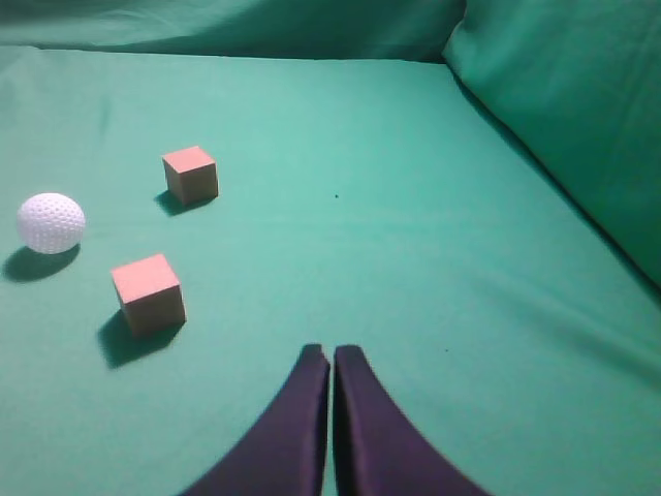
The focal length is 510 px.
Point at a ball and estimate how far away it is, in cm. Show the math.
Position in the image: (52, 219)
Edges: (51, 193), (51, 253)
Apparent size = 253 − 193 = 60 px
Real size ≈ 3.8 cm
Distance from the camera = focal length × real size / apparent size = 510 × 3.8 / 60 = 32.3 cm
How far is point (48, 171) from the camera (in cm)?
41.7
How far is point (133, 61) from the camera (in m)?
0.621
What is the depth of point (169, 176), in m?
0.389
